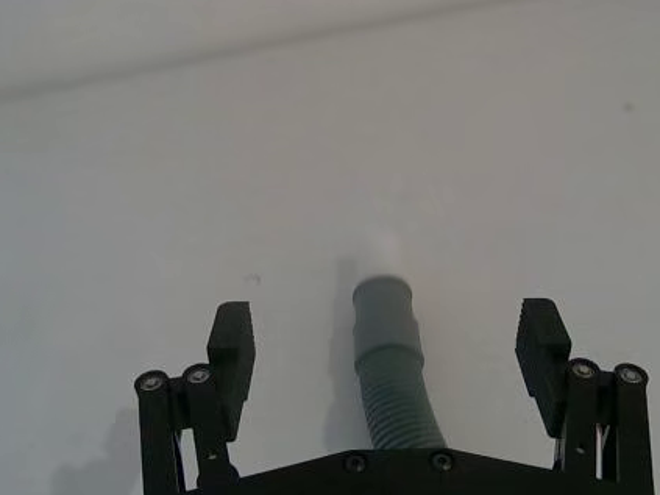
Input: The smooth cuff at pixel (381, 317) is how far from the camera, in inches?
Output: About 9.1 inches
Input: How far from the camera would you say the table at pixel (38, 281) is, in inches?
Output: About 11.4 inches
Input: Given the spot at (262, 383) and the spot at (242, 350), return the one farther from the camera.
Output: The spot at (262, 383)
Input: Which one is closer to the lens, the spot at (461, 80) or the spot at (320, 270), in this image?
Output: The spot at (320, 270)
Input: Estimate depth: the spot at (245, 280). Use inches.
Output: About 11.3 inches
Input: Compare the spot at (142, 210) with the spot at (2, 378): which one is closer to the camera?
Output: The spot at (2, 378)
